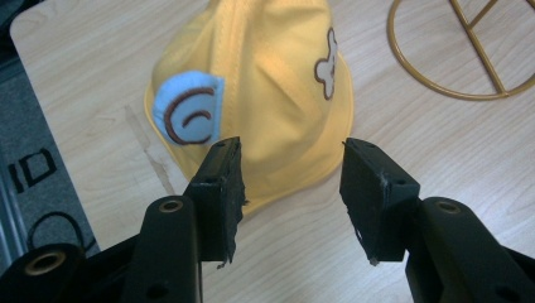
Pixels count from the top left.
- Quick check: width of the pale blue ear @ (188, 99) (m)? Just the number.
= 0.036
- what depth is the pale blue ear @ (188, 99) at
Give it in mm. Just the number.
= 138
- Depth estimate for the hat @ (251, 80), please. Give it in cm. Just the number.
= 17.0
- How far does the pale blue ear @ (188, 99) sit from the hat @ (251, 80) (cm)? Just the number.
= 4.7
